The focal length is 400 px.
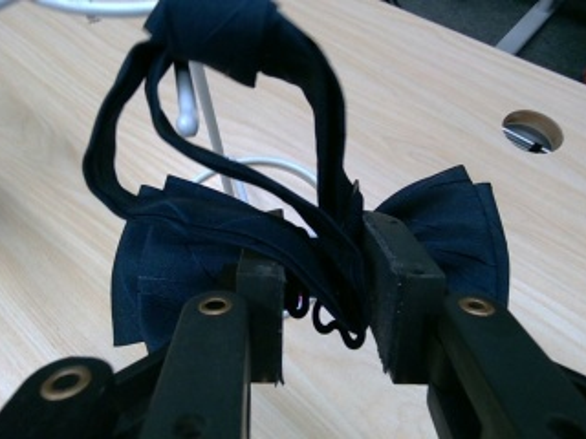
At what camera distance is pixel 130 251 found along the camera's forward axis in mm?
117

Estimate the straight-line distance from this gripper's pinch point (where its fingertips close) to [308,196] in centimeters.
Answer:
20.2

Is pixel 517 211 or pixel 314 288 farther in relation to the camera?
pixel 517 211

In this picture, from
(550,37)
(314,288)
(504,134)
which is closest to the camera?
(314,288)

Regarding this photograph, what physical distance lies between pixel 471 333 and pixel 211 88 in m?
0.356

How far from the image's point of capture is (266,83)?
37.5cm

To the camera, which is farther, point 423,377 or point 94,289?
point 94,289

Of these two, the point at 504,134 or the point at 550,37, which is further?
the point at 550,37

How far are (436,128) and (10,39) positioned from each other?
1.480 ft

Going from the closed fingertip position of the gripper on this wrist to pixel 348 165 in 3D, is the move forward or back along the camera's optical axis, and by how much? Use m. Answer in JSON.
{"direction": "forward", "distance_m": 0.213}

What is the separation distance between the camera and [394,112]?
0.352m

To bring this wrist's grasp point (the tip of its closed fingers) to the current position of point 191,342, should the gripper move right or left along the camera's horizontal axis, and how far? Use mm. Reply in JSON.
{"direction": "left", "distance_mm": 23}

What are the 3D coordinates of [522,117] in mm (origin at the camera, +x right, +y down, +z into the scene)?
(203, -90, 353)

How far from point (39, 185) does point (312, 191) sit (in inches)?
8.89

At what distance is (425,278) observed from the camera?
0.072m

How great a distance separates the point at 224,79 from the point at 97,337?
0.823 feet

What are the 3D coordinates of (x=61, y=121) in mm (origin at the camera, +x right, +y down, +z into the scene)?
(-212, -90, 360)

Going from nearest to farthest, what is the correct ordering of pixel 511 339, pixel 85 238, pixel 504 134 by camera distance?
1. pixel 511 339
2. pixel 85 238
3. pixel 504 134

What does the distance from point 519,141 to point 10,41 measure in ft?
1.699

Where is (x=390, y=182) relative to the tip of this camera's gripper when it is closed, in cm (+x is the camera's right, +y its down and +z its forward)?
(7.0, -3.6, 20.4)

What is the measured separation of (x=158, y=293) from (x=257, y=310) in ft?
0.122

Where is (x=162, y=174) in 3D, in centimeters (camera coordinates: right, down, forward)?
(-10.8, -3.7, 32.6)

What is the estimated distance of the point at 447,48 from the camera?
39.1cm

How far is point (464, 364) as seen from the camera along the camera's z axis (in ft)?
0.203

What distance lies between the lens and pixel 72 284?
281 millimetres

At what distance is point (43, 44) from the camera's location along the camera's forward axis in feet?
1.363

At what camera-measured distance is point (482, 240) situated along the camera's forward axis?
0.095 metres
